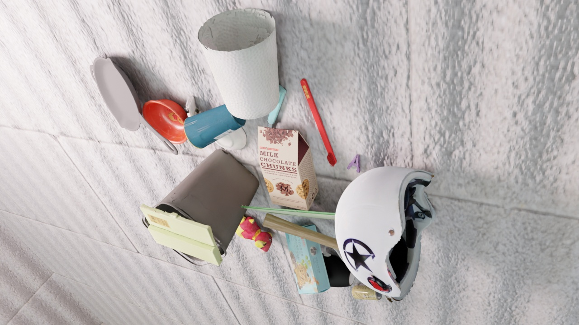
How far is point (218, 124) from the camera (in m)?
0.879
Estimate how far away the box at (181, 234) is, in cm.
94.0
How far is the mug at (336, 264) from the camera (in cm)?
112.9
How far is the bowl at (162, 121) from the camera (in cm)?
101.7
